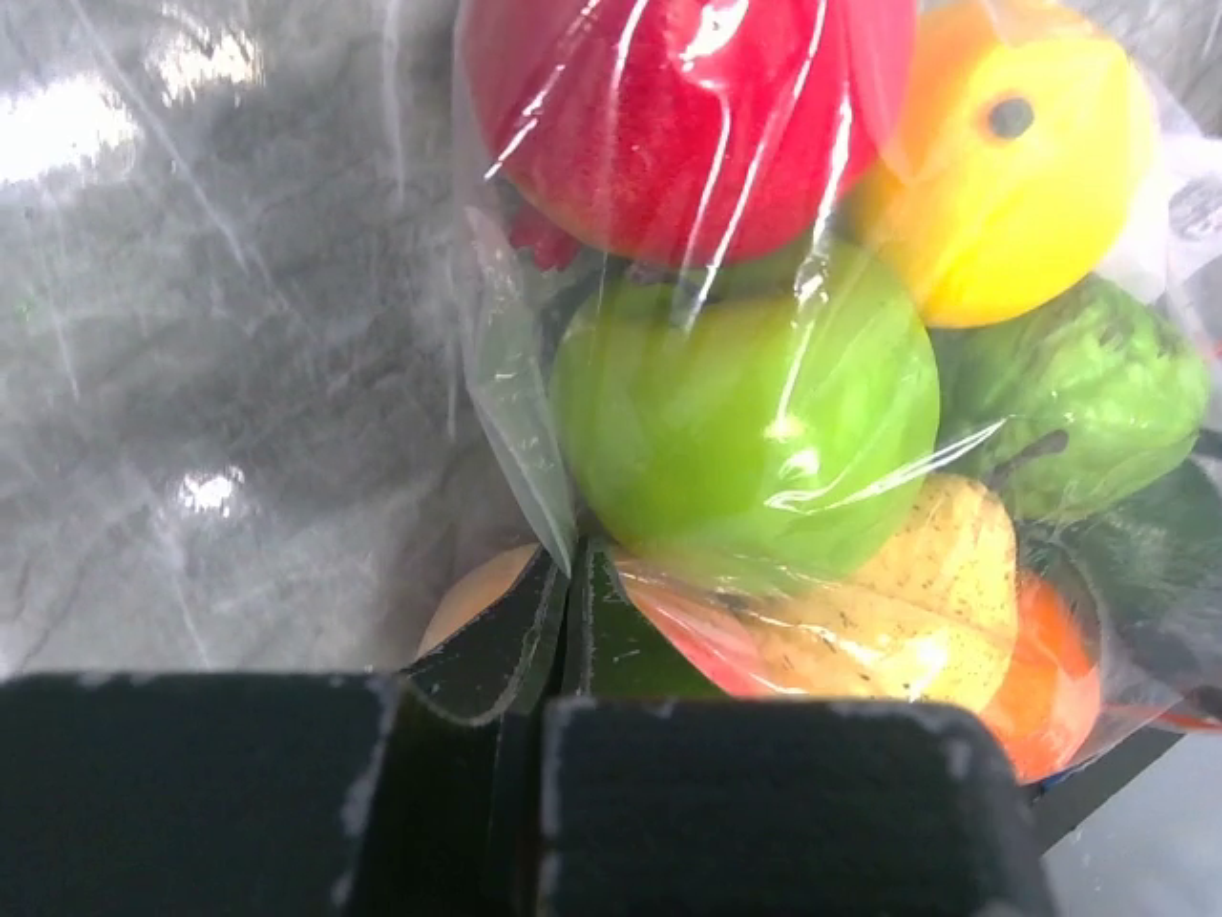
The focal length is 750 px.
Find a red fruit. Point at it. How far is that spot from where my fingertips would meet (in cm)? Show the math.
Where the fingertips would meet: at (578, 552), depth: about 14.9 cm
Red fruit: at (673, 128), depth: about 13.0 cm
Ahead = object depth - fingertip depth = 13.0 - 14.9 = -1.9 cm
Right of the fingertips: about 1.7 cm
Down from the fingertips: about -7.6 cm
Straight-line distance = sqrt(ahead^2 + right^2 + down^2) = sqrt((-1.9)^2 + 1.7^2 + (-7.6)^2) = 8.0 cm
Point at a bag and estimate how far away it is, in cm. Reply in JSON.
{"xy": [842, 325], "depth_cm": 13.8}
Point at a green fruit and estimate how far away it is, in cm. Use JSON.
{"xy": [749, 447], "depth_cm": 13.4}
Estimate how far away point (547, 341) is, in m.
0.156
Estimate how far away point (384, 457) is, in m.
0.177
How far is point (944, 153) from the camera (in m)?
0.148
